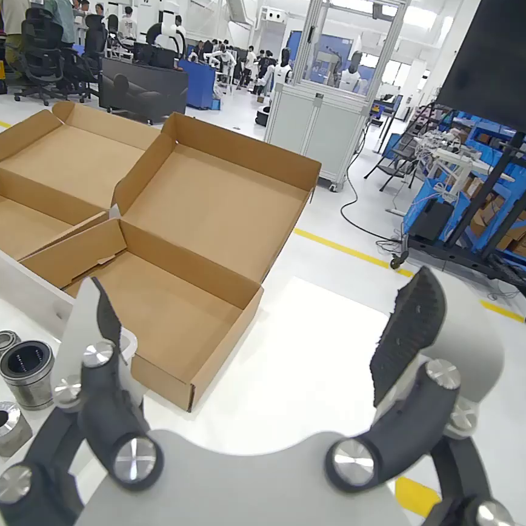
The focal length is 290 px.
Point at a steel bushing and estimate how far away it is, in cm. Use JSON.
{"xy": [26, 364], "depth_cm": 31.4}
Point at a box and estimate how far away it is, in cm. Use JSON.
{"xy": [74, 148], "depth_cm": 66.0}
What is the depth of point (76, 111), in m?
0.718
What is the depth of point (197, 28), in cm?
551.6
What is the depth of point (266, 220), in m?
0.520
